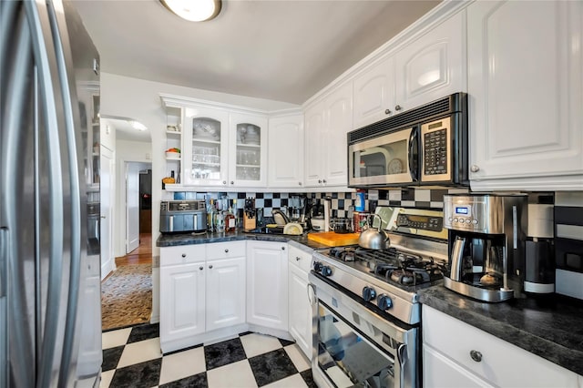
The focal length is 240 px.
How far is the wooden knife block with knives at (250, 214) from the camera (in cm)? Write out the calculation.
Opposite edges: (249, 198), (249, 230)
Real size ≈ 33.3 cm
Apparent size = 230 - 198 = 32 px
Depth = focal length · real size / apparent size = 240 · 33.3 / 32 = 249.7 cm
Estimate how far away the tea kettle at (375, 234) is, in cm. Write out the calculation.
Opposite edges: (374, 213), (374, 250)
Real size ≈ 23.2 cm
Apparent size = 250 - 213 = 37 px
Depth = focal length · real size / apparent size = 240 · 23.2 / 37 = 150.5 cm
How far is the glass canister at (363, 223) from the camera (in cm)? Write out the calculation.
Opposite edges: (360, 212), (360, 232)
Real size ≈ 17.0 cm
Apparent size = 232 - 212 = 20 px
Depth = focal length · real size / apparent size = 240 · 17.0 / 20 = 204.0 cm
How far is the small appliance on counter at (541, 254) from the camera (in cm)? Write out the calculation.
Opposite edges: (539, 203), (539, 294)
Real size ≈ 34.5 cm
Apparent size = 294 - 203 = 91 px
Depth = focal length · real size / apparent size = 240 · 34.5 / 91 = 91.0 cm
